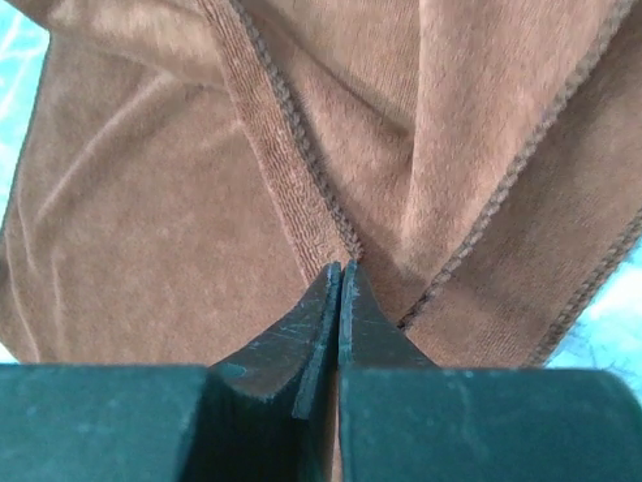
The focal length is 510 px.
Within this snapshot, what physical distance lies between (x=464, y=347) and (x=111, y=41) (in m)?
0.208

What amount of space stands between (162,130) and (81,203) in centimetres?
7.2

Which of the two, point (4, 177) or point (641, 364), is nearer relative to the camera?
point (641, 364)

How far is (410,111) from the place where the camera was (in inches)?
7.10

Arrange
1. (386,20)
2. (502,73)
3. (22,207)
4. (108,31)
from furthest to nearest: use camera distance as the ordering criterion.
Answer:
(22,207), (108,31), (386,20), (502,73)

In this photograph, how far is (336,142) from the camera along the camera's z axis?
190 mm

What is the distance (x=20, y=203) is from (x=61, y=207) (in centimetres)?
4.1

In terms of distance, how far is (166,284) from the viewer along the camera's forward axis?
262 millimetres

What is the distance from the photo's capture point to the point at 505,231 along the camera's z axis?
17.2 centimetres

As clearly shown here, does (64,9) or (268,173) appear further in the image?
(64,9)

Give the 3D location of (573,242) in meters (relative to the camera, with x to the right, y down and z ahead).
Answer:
(0.084, 0.001, 0.165)

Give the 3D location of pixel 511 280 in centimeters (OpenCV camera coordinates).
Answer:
(6.7, 1.4, 17.5)

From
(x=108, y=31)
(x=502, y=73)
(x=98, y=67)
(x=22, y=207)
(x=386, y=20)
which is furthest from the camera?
(x=22, y=207)

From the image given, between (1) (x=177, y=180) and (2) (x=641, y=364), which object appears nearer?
(2) (x=641, y=364)

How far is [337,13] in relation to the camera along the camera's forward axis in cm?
18.9

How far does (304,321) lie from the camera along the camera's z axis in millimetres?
101

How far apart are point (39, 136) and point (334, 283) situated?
24.3 cm

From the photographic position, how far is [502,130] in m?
0.160

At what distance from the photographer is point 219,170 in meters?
0.234

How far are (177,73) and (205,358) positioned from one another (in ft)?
0.440

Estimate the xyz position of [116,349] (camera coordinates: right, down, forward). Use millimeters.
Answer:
(-110, 59, 289)

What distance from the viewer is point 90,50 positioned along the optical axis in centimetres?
26.1

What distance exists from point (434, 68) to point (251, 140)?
7.6 cm
